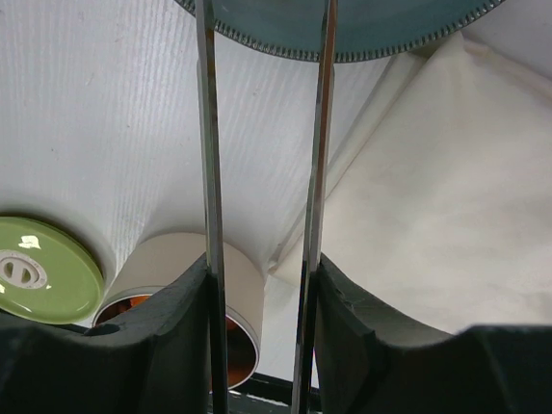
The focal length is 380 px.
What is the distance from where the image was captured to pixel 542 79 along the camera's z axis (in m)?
0.20

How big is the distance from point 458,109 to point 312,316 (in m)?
0.14

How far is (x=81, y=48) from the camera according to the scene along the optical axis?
20.5cm

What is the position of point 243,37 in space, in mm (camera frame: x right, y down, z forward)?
(-16, -81, 180)

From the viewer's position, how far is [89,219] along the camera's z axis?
276mm

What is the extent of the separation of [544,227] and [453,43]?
5.29 inches

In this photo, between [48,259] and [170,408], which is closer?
[170,408]

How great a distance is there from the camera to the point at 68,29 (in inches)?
7.85

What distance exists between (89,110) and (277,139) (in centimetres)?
11.6

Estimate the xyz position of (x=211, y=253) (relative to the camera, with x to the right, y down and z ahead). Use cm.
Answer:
(-2.2, 1.6, 12.5)

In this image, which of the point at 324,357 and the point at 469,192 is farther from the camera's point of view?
the point at 469,192

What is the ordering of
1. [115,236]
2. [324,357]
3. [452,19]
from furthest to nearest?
[115,236]
[452,19]
[324,357]

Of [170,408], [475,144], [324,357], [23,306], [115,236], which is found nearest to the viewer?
[170,408]

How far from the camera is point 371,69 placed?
0.666 ft

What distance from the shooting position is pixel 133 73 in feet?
0.69

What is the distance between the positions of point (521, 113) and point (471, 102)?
2.7 centimetres

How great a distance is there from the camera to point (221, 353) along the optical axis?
0.12 m

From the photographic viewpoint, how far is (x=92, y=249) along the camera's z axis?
294 millimetres

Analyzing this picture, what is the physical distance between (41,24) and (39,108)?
0.05 metres

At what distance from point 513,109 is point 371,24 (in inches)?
3.33

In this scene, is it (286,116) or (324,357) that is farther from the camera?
(286,116)

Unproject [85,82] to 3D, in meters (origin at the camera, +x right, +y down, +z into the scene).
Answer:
(-0.111, -0.072, 0.216)

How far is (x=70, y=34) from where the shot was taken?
0.20 metres
